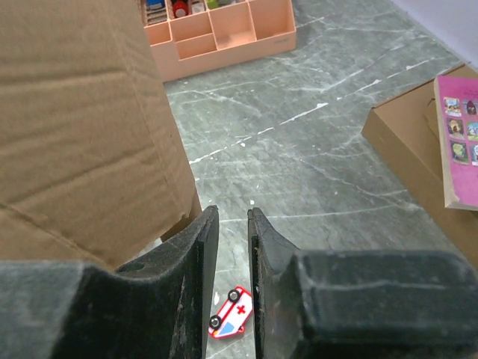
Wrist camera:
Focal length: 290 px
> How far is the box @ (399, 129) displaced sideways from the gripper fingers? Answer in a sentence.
Compared with the fingertips, the box @ (399, 129) sits off to the side by 22.9 centimetres to the right.
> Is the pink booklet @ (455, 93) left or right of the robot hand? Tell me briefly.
The pink booklet @ (455, 93) is positioned to the gripper's right.
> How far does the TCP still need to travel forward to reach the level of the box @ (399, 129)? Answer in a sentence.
Along the tool axis, the box @ (399, 129) sits beyond the tool tip by 24.5 centimetres.
